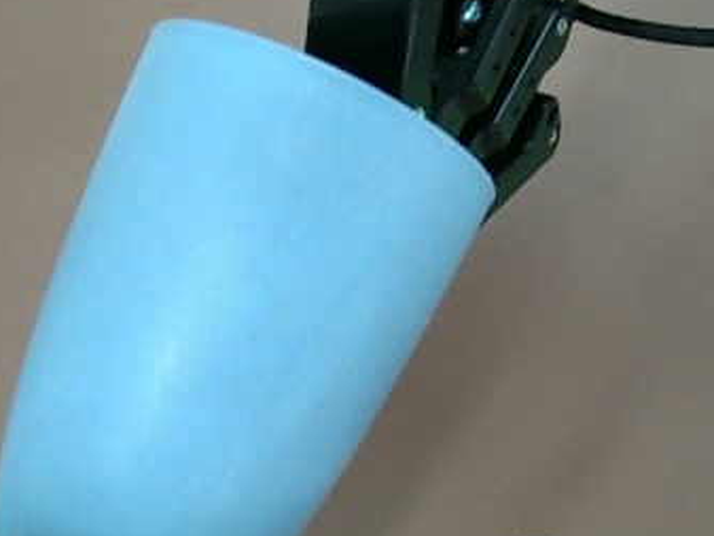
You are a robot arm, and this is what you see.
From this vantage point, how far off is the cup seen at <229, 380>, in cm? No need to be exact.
16 cm

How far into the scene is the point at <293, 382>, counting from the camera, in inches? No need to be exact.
7 in

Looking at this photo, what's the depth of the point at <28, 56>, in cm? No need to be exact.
62 cm

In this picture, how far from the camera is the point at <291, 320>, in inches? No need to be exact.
6 in

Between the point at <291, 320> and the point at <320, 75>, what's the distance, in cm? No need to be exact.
5 cm

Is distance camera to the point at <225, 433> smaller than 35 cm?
yes

